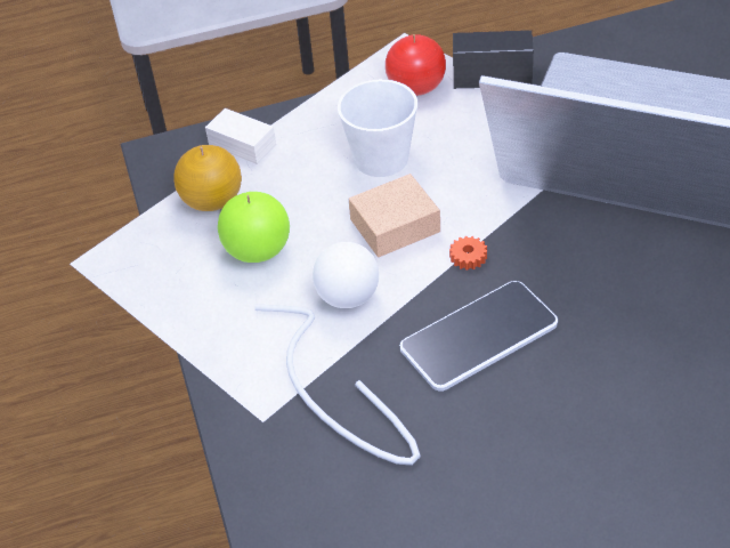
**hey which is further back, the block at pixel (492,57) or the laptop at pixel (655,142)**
the block

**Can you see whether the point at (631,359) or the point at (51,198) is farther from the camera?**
the point at (51,198)

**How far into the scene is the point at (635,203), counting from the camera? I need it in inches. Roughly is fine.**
50 in

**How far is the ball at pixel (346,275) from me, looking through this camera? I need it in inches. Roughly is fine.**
46 in

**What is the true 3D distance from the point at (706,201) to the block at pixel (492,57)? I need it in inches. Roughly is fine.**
13 in

